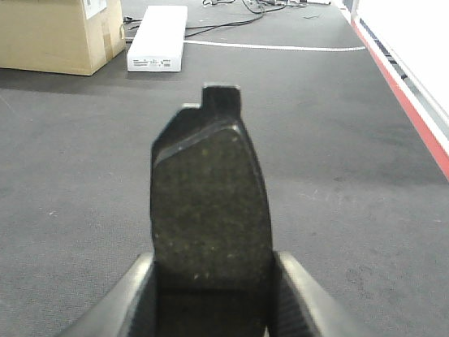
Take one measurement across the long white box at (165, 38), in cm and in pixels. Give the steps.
Physical size ≈ 14.0 cm
Opposite edges: (134, 38), (183, 38)
Size in the image = 183 - 134 = 49 px
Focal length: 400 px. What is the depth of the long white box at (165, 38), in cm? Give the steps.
Distance from the camera = focal length × physical size / size in the image = 400 × 14.0 / 49 = 114.3 cm
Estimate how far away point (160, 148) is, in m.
0.115
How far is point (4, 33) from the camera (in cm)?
100.0
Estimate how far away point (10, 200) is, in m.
0.606
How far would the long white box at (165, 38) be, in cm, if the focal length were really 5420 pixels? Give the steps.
Distance from the camera = focal length × physical size / size in the image = 5420 × 14.0 / 49 = 1548.6 cm
